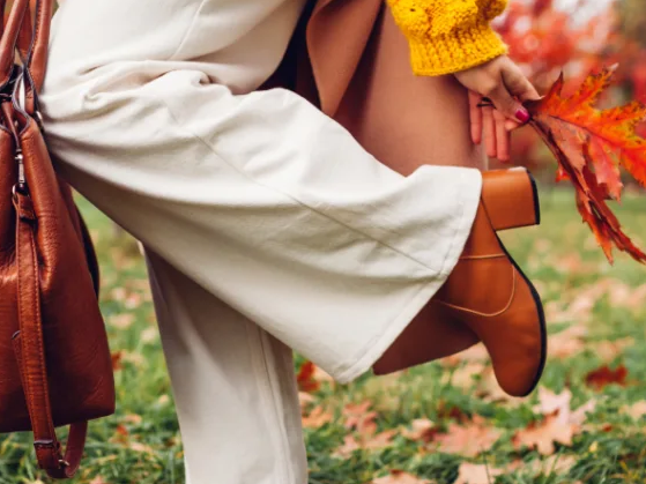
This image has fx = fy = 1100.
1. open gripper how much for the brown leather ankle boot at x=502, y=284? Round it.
10cm
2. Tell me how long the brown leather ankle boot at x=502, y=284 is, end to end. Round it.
24cm
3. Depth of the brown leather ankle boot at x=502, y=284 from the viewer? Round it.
117cm
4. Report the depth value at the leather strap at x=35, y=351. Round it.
107cm
